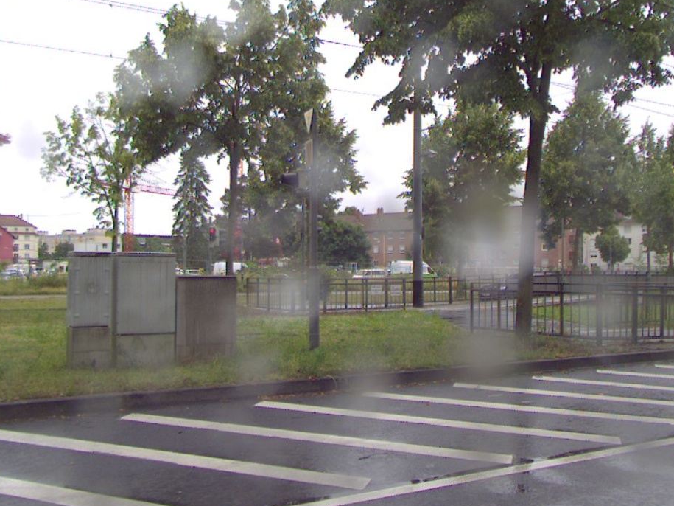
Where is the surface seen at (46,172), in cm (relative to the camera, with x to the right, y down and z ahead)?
(-1224, -323, 2982)

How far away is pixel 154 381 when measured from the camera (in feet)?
23.7

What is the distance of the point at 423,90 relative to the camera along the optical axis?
10.4 meters

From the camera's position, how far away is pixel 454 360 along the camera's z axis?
9.30m

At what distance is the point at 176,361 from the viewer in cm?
914

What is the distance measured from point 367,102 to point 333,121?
80.9 ft

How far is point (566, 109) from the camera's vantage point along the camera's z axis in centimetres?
4760

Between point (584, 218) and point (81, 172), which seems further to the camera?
point (584, 218)

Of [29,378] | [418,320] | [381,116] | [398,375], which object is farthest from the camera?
[418,320]

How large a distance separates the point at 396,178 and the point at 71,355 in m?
33.7

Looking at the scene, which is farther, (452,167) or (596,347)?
(452,167)

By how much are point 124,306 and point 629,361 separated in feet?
22.4

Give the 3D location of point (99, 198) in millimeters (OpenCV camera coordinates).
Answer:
(-10219, -2270, 30508)

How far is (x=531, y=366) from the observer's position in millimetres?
9654

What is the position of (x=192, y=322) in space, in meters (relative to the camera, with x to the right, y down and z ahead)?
(-1.88, 0.87, 9.30)

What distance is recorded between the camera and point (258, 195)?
35.4 metres

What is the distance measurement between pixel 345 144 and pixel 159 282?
27.7 metres

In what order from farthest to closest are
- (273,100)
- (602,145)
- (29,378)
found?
(602,145) → (273,100) → (29,378)

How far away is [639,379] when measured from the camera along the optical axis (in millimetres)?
8974

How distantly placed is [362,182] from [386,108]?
993 inches

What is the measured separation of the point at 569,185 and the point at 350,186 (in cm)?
1588

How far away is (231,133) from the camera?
19806 millimetres

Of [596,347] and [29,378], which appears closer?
[29,378]
